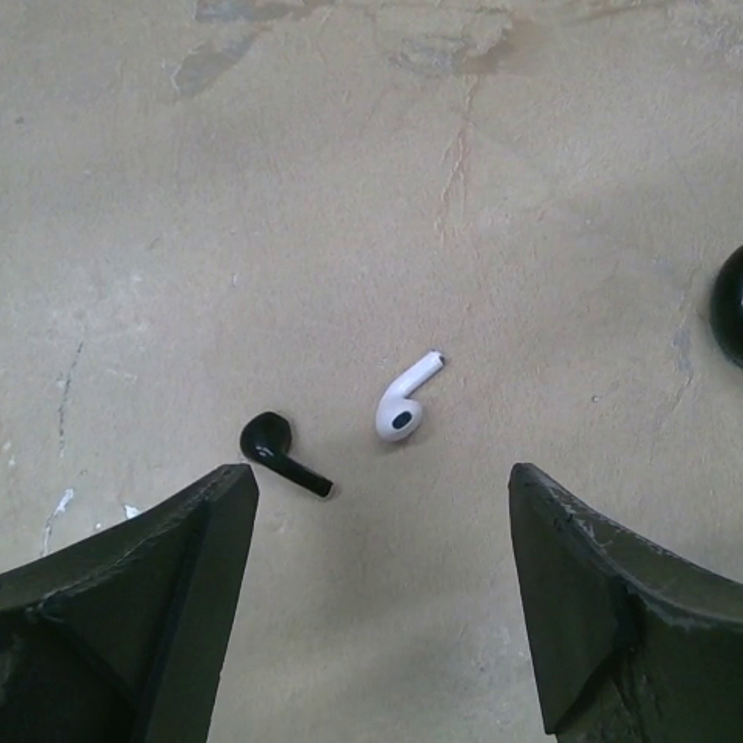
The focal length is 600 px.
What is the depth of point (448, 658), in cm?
18.8
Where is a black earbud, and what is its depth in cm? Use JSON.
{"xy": [267, 437], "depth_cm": 18.2}
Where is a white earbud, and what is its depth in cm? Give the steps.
Pixel: (400, 414)
Endpoints: (388, 440), (421, 360)
Apparent span = √((421 − 388)² + (440 − 360)²) = 87 px
Physical span ≈ 2.8 cm
Depth = focal length × physical span ÷ apparent span = 600 × 2.8 ÷ 87 = 19.3 cm
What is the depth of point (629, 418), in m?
0.201
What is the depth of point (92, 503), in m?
0.187
